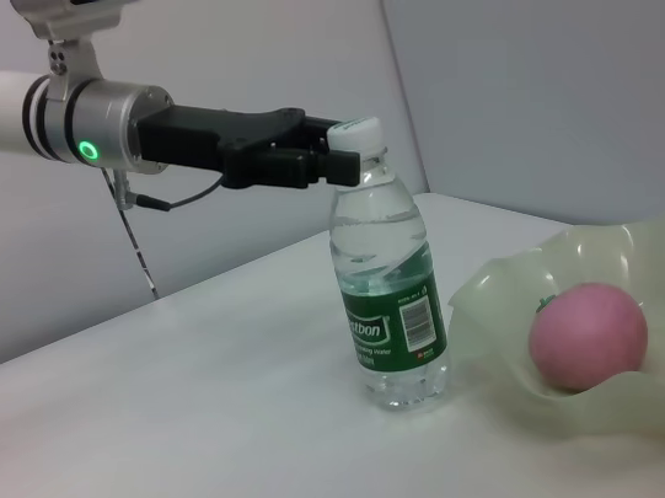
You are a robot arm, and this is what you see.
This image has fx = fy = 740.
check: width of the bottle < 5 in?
Yes

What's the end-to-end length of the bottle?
Approximately 7.2 in

